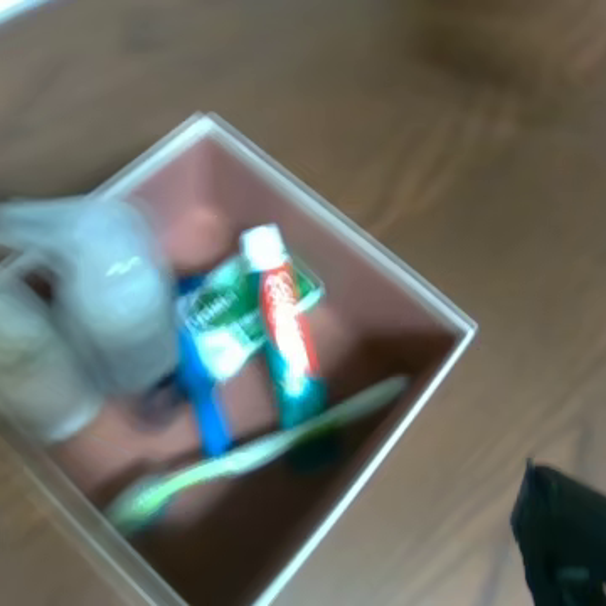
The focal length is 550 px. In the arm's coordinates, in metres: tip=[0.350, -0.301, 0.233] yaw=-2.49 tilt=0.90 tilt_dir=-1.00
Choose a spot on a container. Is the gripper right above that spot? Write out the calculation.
Container: pixel (223, 552)
Spot straight below the gripper: (201, 538)
Error right in the image: about 0.012 m
Error up in the image: about -0.007 m
Image right, in the arm's axes = (cos(yaw), sin(yaw)) = (cos(-2.49), sin(-2.49)) = (-0.795, -0.606)
Image up, in the arm's axes = (-sin(yaw), cos(yaw)) = (0.606, -0.795)
Move = error right * image right + error up * image up = 0.012 * (-0.795, -0.606) + (-0.007) * (0.606, -0.795) = (-0.014, -0.002) m
New position = tip + move = (0.350, -0.301) + (-0.014, -0.002) = (0.336, -0.303) m
Length of the move = sqrt((-0.014)^2 + (-0.002)^2) = 0.014 m
Lined up (within 0.02 m)? 0.014 < 0.02, so yes
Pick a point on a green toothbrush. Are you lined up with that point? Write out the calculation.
Green toothbrush: pixel (135, 507)
Spot straight below the gripper: (201, 538)
Error right in the image: about -0.036 m
Error up in the image: about 0.015 m
Image right, in the arm's axes = (cos(yaw), sin(yaw)) = (cos(-2.49), sin(-2.49)) = (-0.795, -0.606)
Image up, in the arm's axes = (-sin(yaw), cos(yaw)) = (0.606, -0.795)
Move = error right * image right + error up * image up = -0.036 * (-0.795, -0.606) + 0.015 * (0.606, -0.795) = (0.038, 0.010) m
New position = tip + move = (0.350, -0.301) + (0.038, 0.010) = (0.388, -0.291) m
Length of the move = sqrt(0.038^2 + 0.010^2) = 0.039 m
Lined up (within 0.02 m)? 0.039 >= 0.02, so no
